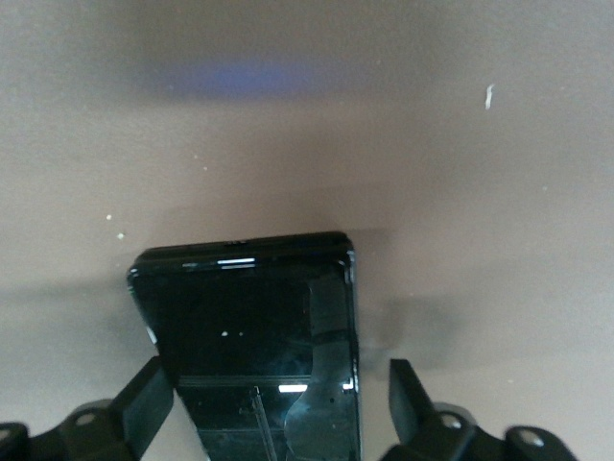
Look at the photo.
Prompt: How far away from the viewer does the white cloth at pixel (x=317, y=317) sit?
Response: I can't find the white cloth in this picture.

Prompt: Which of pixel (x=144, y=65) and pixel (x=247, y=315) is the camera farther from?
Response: The more distant is pixel (x=247, y=315).

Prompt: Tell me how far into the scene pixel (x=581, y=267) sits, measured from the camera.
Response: Estimated at 12.6 centimetres.

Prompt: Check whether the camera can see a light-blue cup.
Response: No.

